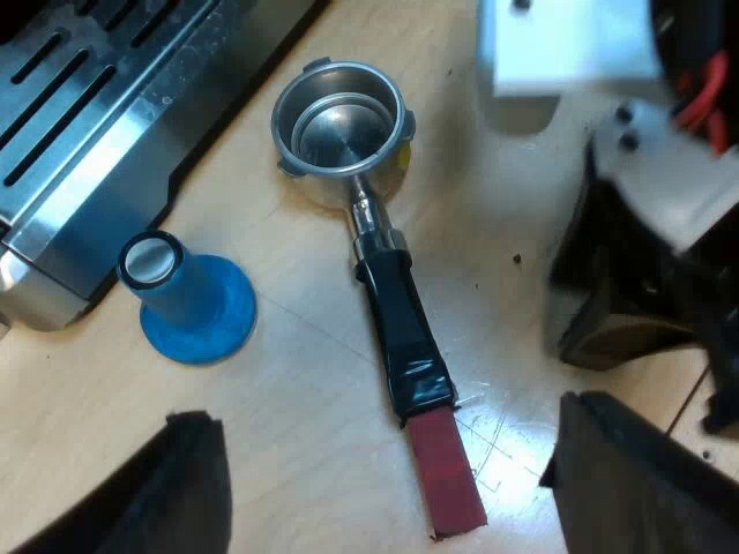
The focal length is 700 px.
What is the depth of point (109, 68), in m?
0.299
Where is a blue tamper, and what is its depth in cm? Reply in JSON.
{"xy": [199, 300], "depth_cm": 28.2}
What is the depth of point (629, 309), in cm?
22.4
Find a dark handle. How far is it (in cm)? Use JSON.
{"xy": [419, 381], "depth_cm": 27.9}
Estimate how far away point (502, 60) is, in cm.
16.8
